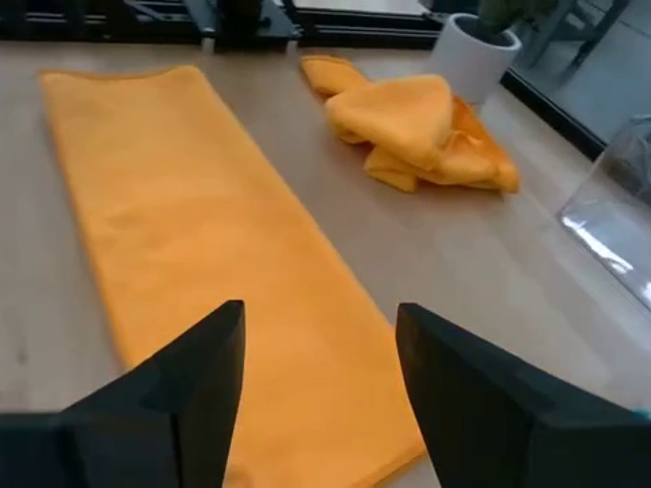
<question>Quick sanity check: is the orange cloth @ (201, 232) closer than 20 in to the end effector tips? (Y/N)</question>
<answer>Y.</answer>
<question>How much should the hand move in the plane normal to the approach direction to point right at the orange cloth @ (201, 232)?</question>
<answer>Left: 3.0 in / down: 2.0 in.</answer>
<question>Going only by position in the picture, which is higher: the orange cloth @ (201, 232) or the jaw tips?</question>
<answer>The orange cloth @ (201, 232).</answer>
